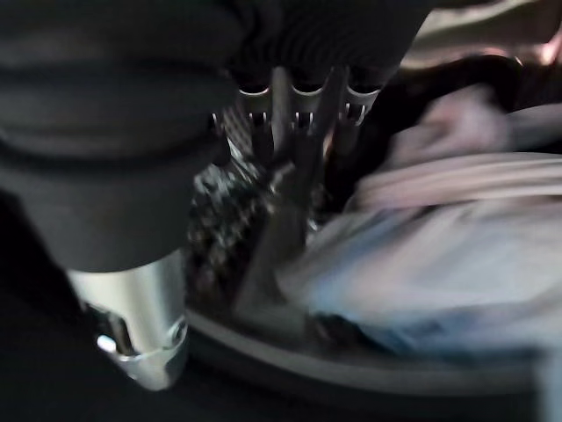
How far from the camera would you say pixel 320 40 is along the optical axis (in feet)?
0.22

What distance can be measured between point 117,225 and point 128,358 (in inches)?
1.93

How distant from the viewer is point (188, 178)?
0.189 ft

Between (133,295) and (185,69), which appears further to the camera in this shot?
(133,295)

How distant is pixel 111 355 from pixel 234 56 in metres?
0.09

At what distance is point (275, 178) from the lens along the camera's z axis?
0.511 feet

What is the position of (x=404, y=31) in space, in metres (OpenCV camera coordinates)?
(0.033, -0.046, 0.067)

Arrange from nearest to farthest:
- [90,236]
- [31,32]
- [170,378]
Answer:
[31,32] → [90,236] → [170,378]

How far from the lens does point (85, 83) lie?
0.130ft

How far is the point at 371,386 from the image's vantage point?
0.408 feet

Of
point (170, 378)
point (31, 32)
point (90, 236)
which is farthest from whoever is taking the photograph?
point (170, 378)

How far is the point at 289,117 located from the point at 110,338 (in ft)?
0.41

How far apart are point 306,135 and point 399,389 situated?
0.13m

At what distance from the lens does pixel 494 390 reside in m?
0.12

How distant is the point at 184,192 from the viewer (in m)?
0.06

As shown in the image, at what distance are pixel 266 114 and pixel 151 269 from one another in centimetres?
9.1

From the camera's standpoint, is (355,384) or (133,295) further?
(355,384)

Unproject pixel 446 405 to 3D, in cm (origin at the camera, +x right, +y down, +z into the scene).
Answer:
(7.8, 7.9, 12.0)

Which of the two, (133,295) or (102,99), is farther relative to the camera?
(133,295)

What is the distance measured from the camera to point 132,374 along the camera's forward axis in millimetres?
89

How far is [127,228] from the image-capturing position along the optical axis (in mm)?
57

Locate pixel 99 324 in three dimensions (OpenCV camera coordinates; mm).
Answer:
(-45, 27, 74)
